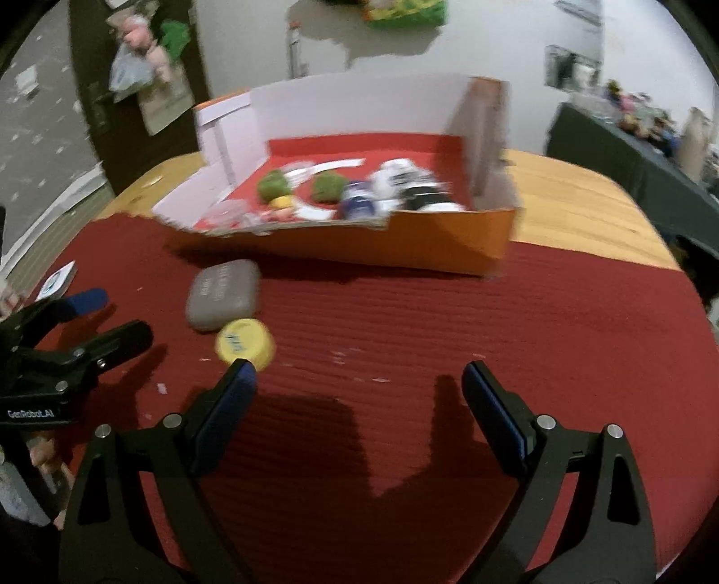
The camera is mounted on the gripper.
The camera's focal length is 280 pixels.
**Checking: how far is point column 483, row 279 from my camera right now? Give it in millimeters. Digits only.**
157

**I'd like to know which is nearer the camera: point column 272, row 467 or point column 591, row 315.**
point column 272, row 467

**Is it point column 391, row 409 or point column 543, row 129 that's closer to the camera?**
point column 391, row 409

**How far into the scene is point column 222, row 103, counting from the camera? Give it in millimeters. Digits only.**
230

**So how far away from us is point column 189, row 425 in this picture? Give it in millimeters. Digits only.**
64

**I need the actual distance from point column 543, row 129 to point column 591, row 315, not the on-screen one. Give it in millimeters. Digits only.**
1227

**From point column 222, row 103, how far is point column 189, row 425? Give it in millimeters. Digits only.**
313

